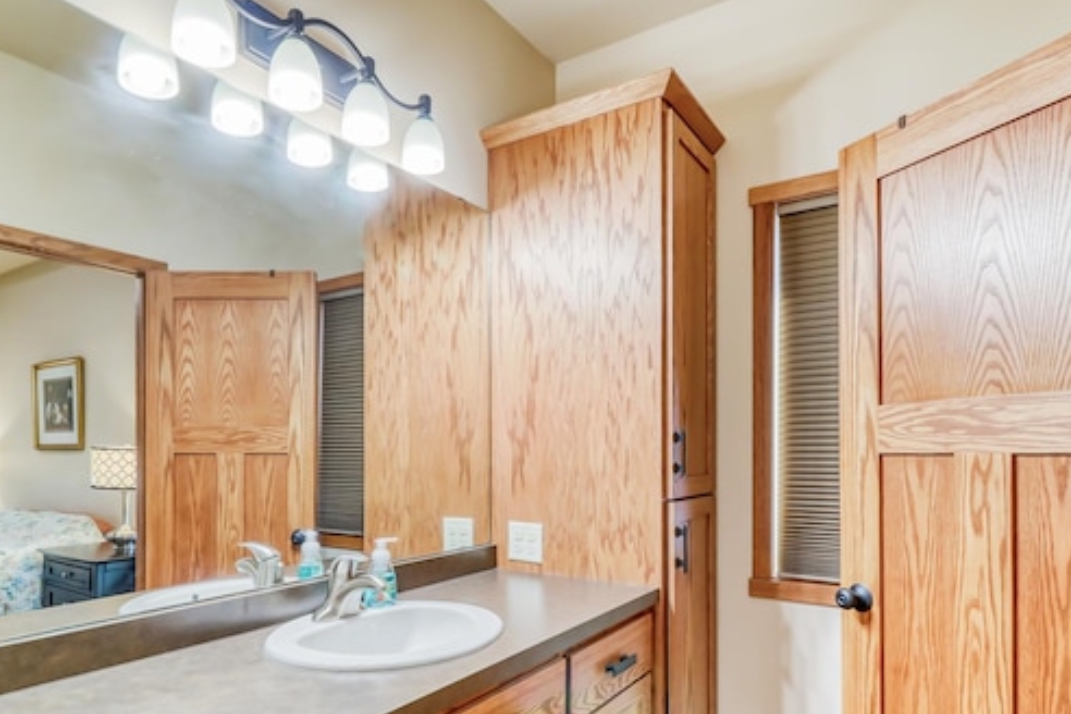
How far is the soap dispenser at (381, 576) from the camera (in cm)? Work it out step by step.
Edges: (381, 537), (381, 606)
True size: about 16.5 cm
Size in the image = 606 - 537 = 69 px
Focal length: about 680 px
Depth = focal length * true size / size in the image = 680 * 16.5 / 69 = 162.6 cm
